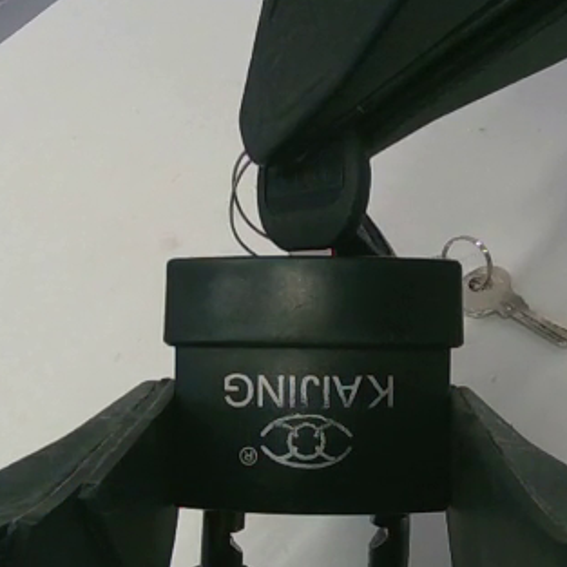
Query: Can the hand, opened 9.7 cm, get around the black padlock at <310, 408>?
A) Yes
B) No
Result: A
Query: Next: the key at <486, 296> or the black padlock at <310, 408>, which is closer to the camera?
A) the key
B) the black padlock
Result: B
